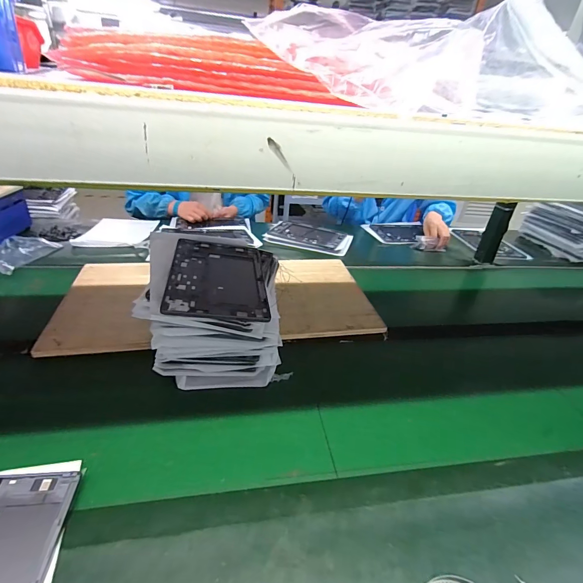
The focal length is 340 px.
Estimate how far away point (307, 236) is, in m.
1.236
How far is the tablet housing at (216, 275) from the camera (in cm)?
62.9
